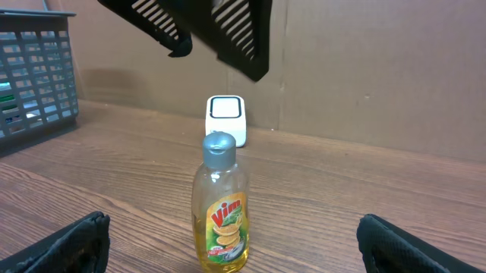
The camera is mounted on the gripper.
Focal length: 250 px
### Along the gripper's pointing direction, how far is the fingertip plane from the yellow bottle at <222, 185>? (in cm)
11.7 cm.

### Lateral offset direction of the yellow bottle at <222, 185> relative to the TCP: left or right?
Left.

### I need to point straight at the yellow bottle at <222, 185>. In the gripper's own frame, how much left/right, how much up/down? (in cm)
Left: 1.8 cm, down: 6.6 cm.

